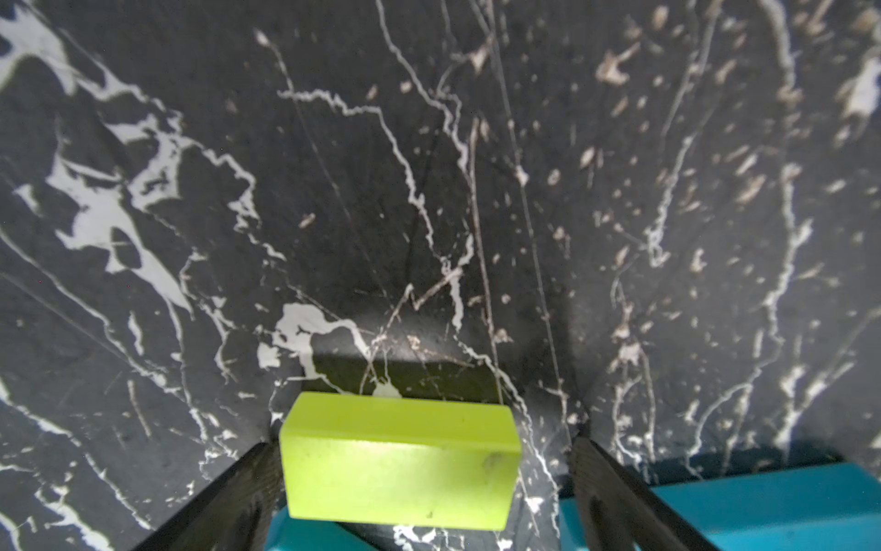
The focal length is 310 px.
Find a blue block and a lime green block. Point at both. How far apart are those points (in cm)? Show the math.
Blue block: pixel (732, 515), depth ≈ 8.9 cm
Lime green block: pixel (381, 460), depth ≈ 7.8 cm
Difference across the image ≈ 10.3 cm
Depth difference = 8.9 − 7.8 = 1.1 cm
Straight-line distance = √(difference across the image² + depth difference²) = √(10.3² + 1.1²) = 10.4 cm
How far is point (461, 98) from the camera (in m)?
0.063
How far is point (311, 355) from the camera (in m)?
0.084
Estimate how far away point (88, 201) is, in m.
0.071
